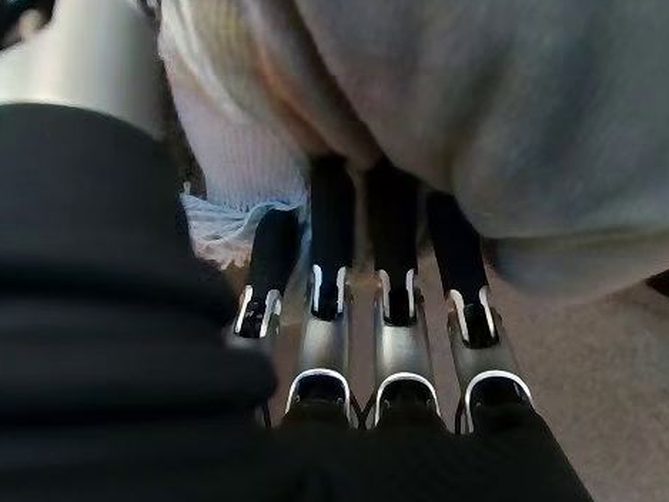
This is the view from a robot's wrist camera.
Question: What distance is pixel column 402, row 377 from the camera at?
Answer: 9.8 cm

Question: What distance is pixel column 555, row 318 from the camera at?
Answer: 41.5 cm

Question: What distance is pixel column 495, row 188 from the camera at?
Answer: 9.6 cm

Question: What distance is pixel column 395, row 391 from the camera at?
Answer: 9.6 cm

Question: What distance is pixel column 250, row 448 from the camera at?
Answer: 5.6 cm

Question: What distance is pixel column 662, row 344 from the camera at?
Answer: 36.9 cm

